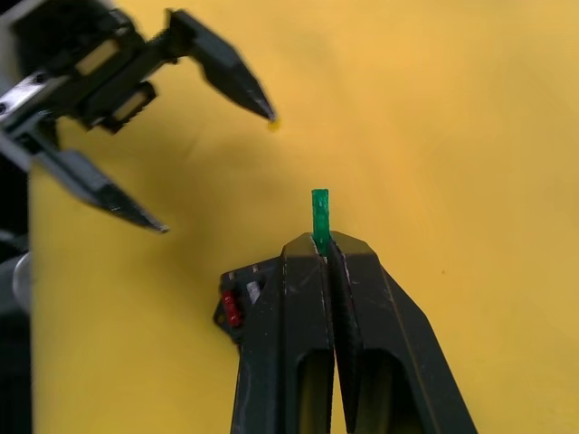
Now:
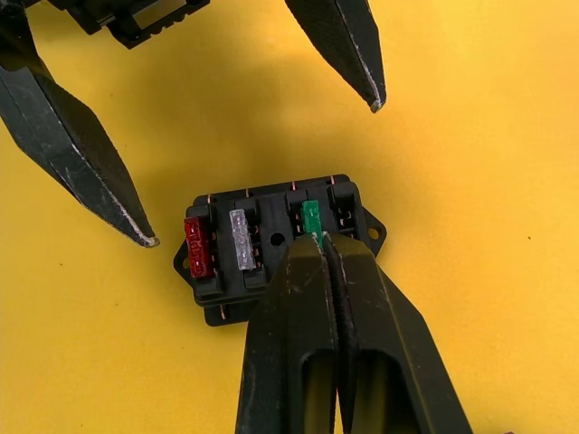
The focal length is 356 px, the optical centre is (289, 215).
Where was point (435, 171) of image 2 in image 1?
[373, 237]
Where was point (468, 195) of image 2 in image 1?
[396, 250]
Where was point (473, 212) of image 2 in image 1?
[400, 261]
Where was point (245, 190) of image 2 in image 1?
[254, 266]
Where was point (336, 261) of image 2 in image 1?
on the gripper
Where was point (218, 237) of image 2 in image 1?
[242, 299]
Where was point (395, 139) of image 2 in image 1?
[346, 219]
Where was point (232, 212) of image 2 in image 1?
[248, 284]
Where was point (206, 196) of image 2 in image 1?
[228, 273]
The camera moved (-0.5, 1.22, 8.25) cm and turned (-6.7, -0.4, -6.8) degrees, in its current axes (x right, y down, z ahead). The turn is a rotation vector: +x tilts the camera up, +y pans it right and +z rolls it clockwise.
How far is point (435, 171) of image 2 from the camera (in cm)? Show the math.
Match in image 1: (373, 237)
Lens distortion: small
Corrected for the turn = (373, 237) rotated by (6.7, 0.4, 6.8) degrees = (375, 205)
Shift in x = 375 - 435 = -60 px
Pixels from centre = 375 - 289 = 86 px
Depth = (focal length * move right - pixels from centre * move ahead) / shift = (356 * (-0.5) - 86 * 8.25) / (-60) = (-178 - 709.5) / (-60) = -887.5 / (-60) = 14.8 cm
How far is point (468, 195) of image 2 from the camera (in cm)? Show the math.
Match in image 1: (396, 250)
Lens distortion: small
Corrected for the turn = (396, 250) rotated by (6.7, 0.4, 6.8) degrees = (396, 221)
Shift in x = 396 - 468 = -72 px
Pixels from centre = 396 - 289 = 107 px
Depth = (focal length * move right - pixels from centre * move ahead) / shift = (356 * (-0.5) - 107 * 8.25) / (-72) = (-178 - 882.75) / (-72) = -1060.75 / (-72) = 14.7 cm
